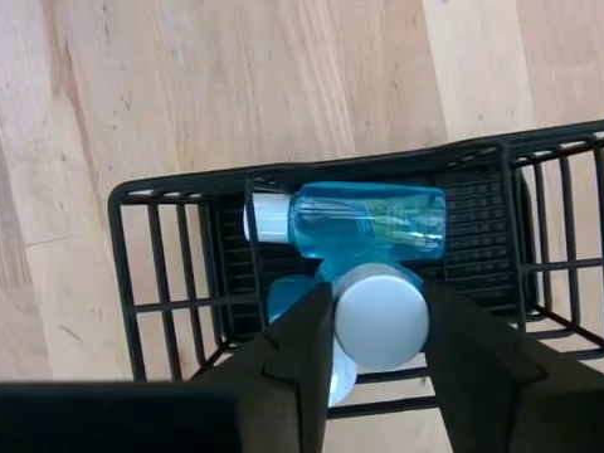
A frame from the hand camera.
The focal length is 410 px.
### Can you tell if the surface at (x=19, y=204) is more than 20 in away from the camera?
No.

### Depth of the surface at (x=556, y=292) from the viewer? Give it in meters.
0.198 m.

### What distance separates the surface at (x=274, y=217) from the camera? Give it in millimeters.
182 mm.

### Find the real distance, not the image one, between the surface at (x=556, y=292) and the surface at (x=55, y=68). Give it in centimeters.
29.1 cm.

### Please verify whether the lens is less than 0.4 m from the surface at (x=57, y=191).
Yes.

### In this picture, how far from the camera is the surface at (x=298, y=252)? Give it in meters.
0.197 m.

